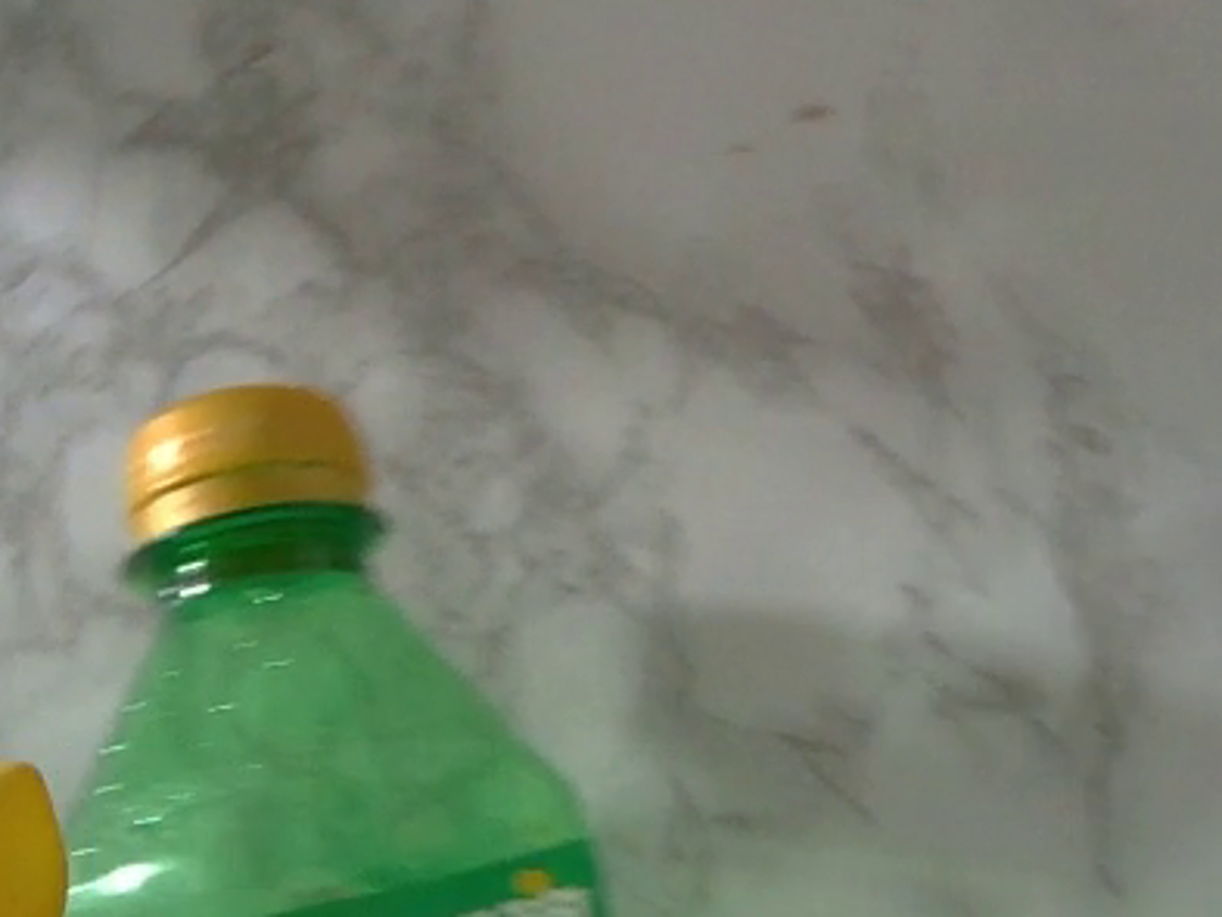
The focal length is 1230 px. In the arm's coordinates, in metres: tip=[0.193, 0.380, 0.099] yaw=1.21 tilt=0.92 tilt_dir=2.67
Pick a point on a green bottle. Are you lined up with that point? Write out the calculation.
Green bottle: pixel (334, 887)
Going straight down, the gripper lands at: (610, 880)
Gap right in the picture ~ -0.028 m
Gap up in the picture ~ -0.002 m
Picture right, in the arm's axes = (cos(yaw), sin(yaw)) = (cos(1.21), sin(1.21)) = (0.353, 0.936)
Picture up, in the arm's axes = (-sin(yaw), cos(yaw)) = (-0.936, 0.353)
Move = gap right * picture right + gap up * picture up = -0.028 * (0.353, 0.936) + (-0.002) * (-0.936, 0.353) = (-0.008, -0.027) m
New position = tip + move = (0.193, 0.380) + (-0.008, -0.027) = (0.185, 0.353) m
Length of the move = sqrt((-0.008)**2 + (-0.027)**2) = 0.028 m
Lined up (within 0.02 m)? 0.028 >= 0.02, so no
